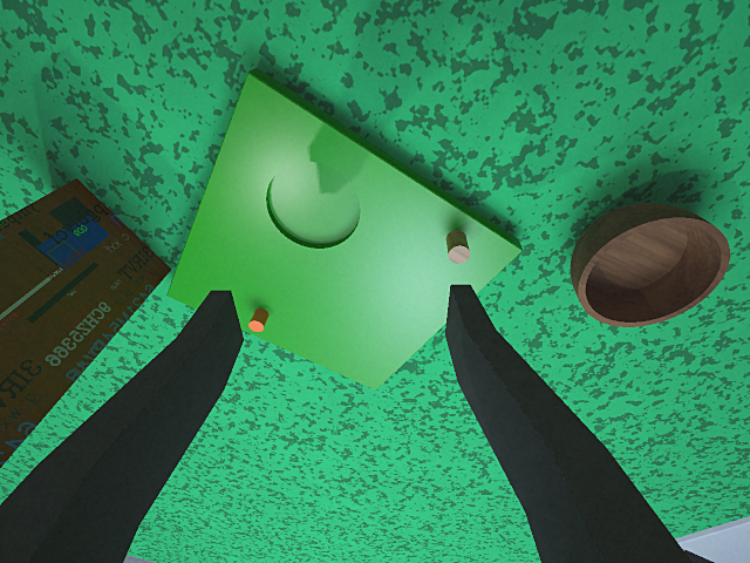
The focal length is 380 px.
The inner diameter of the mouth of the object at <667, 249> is 57 mm.
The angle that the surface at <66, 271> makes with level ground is 90 deg.
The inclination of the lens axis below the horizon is 53 deg.
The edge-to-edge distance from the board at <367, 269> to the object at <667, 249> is 25 mm.
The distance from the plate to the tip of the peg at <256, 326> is 11 mm.
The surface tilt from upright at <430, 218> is 90 deg.
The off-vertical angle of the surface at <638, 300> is 11 deg.
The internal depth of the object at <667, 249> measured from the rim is 21 mm.
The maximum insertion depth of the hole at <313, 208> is 4 mm.
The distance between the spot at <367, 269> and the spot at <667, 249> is 153 mm.
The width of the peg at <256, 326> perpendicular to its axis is 9 mm.
